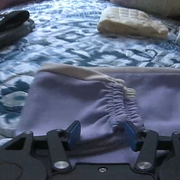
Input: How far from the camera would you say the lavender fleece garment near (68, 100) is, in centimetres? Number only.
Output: 19.8
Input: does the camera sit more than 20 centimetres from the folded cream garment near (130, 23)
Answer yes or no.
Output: Yes
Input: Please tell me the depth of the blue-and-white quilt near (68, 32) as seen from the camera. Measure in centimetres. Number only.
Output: 42.7
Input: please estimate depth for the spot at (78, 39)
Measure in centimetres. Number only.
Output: 39.7
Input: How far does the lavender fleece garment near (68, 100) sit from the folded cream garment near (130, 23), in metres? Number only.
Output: 0.372
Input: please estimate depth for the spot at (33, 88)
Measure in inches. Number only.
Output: 7.8
